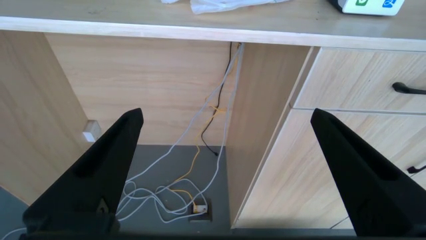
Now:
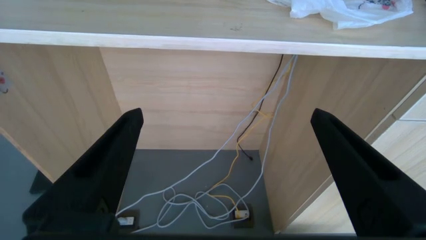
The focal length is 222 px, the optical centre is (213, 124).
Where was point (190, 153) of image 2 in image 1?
[156, 147]
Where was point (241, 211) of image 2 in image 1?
[199, 205]
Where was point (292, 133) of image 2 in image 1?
[241, 127]
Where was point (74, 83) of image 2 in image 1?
[10, 72]
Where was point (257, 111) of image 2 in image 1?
[215, 107]
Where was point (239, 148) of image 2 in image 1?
[204, 144]
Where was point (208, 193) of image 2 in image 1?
[169, 187]
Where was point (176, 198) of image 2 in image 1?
[135, 192]
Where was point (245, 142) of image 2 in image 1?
[208, 138]
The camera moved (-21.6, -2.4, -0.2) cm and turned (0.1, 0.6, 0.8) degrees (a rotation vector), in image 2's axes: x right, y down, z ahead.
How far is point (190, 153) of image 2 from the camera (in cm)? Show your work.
In image 1: (156, 147)
Lens distortion: small
Without the rotation = (156, 147) rotated by (-0.1, -0.6, -0.8) degrees = (154, 148)
Disparity in x = 154 - 190 = -36 px
Pixels from centre = 154 - 213 = -59 px
Depth = (focal length * move right - pixels from centre * move ahead) / disparity = (222 * (-21.6) - (-59) * (-0.2)) / (-36) = (-4795.2 - 11.8) / (-36) = -4807 / (-36) = 133.5 cm
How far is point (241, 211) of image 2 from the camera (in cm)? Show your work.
In image 1: (199, 205)
Lens distortion: small
Without the rotation = (199, 205) rotated by (-0.1, -0.6, -0.8) degrees = (198, 206)
Disparity in x = 198 - 241 = -43 px
Pixels from centre = 198 - 213 = -15 px
Depth = (focal length * move right - pixels from centre * move ahead) / disparity = (222 * (-21.6) - (-15) * (-0.2)) / (-43) = (-4795.2 - 3) / (-43) = -4798.2 / (-43) = 111.6 cm
